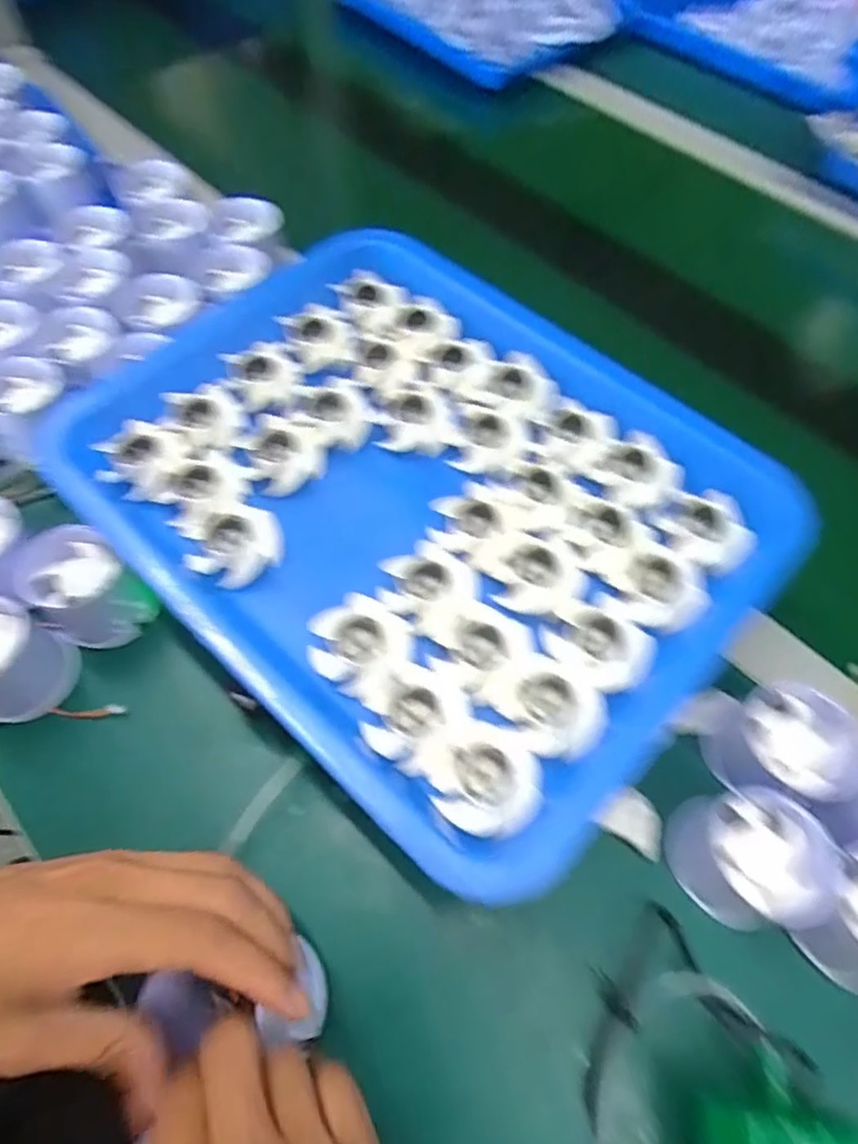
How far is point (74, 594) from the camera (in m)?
0.336
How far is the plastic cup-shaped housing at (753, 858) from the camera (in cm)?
29.8
